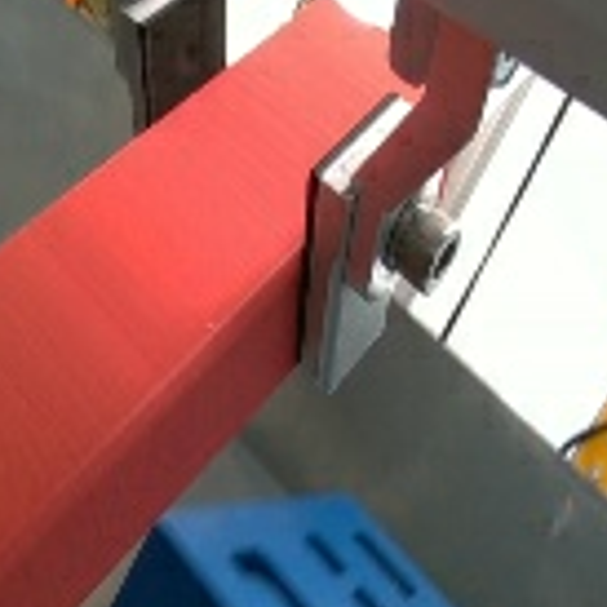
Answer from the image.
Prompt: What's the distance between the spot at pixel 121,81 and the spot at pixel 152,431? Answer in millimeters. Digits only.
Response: 531

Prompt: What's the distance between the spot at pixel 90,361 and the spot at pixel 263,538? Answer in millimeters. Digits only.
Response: 234

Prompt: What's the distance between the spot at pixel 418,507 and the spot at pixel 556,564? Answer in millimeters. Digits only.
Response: 100

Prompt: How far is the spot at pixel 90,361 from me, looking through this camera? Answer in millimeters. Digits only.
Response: 103

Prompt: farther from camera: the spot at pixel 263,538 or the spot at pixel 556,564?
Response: spot at pixel 556,564

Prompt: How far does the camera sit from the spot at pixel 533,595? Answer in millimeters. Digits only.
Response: 504

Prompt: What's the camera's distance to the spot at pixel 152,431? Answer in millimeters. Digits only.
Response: 102

